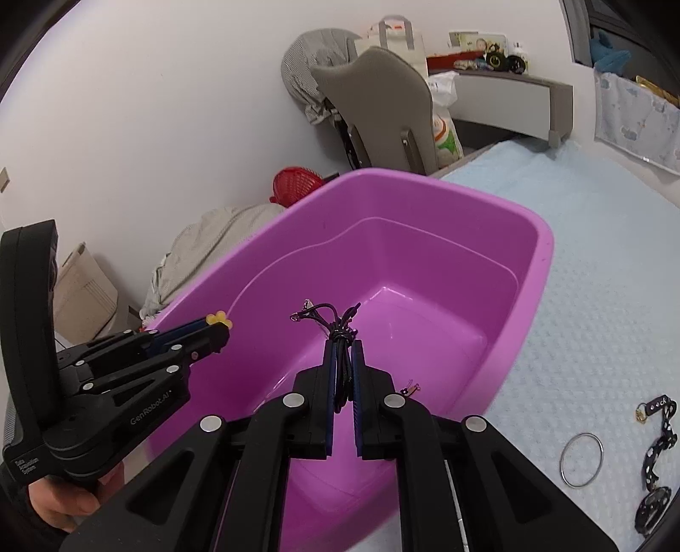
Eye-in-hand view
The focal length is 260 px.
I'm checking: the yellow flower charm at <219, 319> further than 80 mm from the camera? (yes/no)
yes
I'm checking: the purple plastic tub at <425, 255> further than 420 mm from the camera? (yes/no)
no
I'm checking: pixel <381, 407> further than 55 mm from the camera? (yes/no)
yes
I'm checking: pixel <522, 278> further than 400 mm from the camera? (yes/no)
no
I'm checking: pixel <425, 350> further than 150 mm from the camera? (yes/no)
yes
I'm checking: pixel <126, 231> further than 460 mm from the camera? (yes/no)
yes
